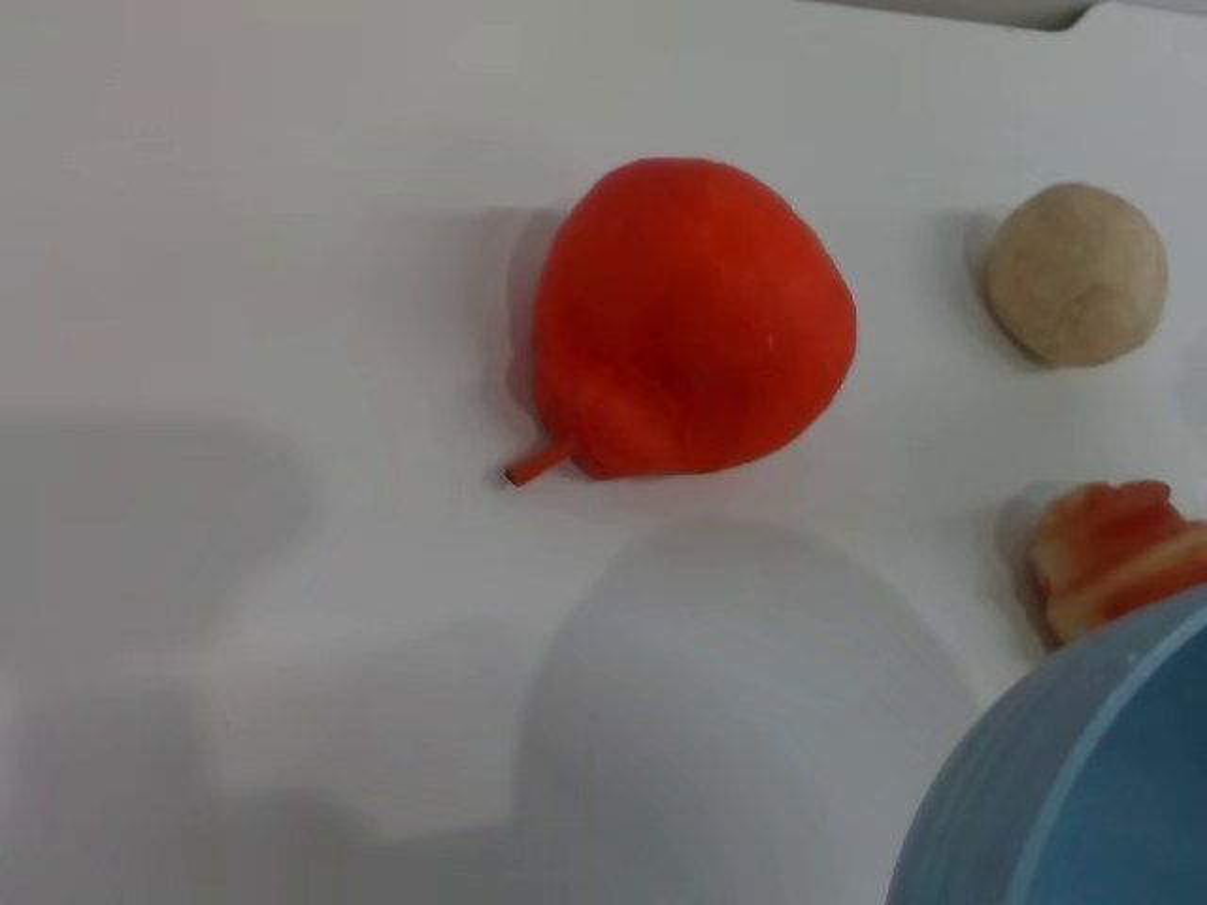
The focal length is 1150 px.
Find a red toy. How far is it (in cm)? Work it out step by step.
Location: (693, 338)
Endpoints: (534, 324), (852, 305)
Span in the image = √((852 − 534)² + (324 − 305)²) = 319 px
True span ≈ 8.0 cm
Depth = focal length × true span / span in the image = 1150 × 8.0 / 319 = 28.8 cm
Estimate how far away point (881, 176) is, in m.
0.406
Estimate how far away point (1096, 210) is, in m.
0.375
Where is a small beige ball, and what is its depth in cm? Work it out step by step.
Location: (1075, 274)
Endpoints: (1076, 183), (1076, 364)
Span in the image = 364 − 183 = 181 px
True span ≈ 6.0 cm
Depth = focal length × true span / span in the image = 1150 × 6.0 / 181 = 38.1 cm
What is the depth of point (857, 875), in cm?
28.6
